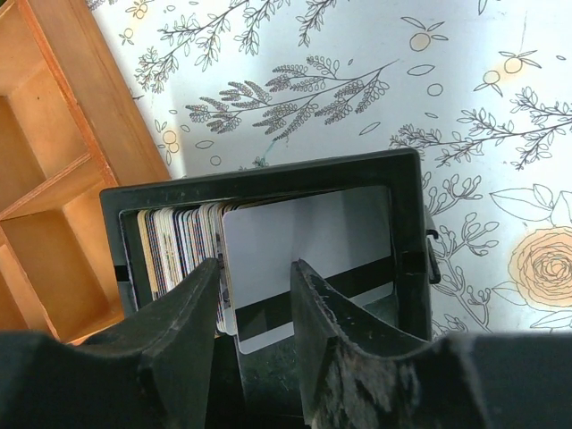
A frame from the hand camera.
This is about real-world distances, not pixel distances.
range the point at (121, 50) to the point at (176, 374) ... 211 millimetres
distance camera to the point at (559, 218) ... 180 millimetres
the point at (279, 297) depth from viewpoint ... 149 millimetres
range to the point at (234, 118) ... 209 millimetres
